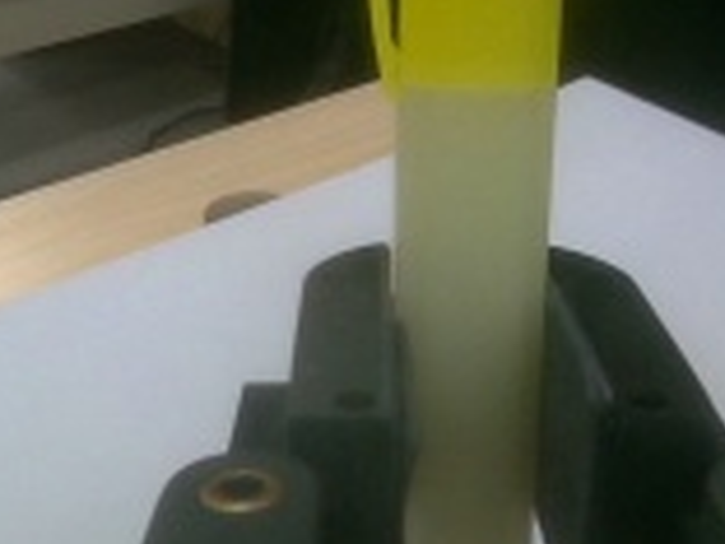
(1) Say how much deeper point (169, 53) sits than point (2, 16). [cm]
Solution: 66 cm.
(2) For the log: distance between point (169, 53) and point (718, 337)? [cm]
Solution: 198 cm.
(3) Report the point-to-point distance between point (336, 444) and point (48, 127). [cm]
Solution: 195 cm.
(4) I'm wondering how far point (188, 313) is from point (2, 16). [cm]
Solution: 135 cm.
(5) Tell me the distance from the camera to point (48, 127). [cm]
Solution: 191 cm.
